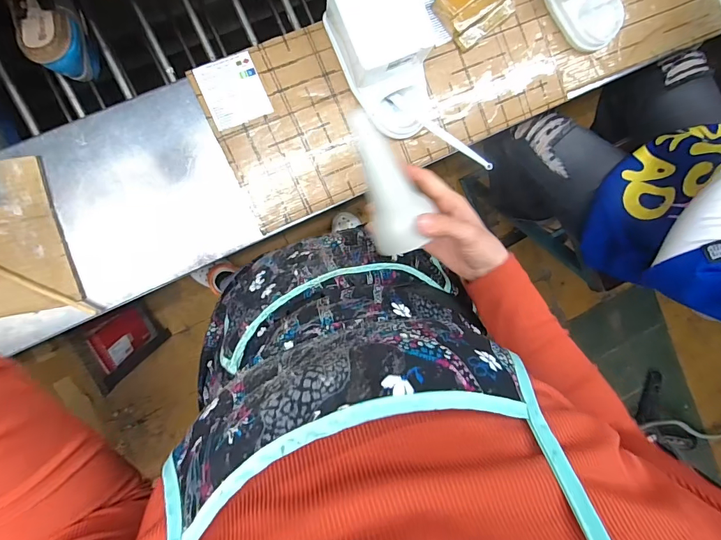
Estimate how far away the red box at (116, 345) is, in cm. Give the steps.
Opposite edges: (92, 355), (150, 319)
Physical size ≈ 18.6 cm
Size in pixels = √((150 - 92)² + (355 - 319)²) = 68 px
Focal length ≈ 380 px
Distance = focal length · physical size / size in pixels = 380 · 18.6 / 68 = 103.9 cm
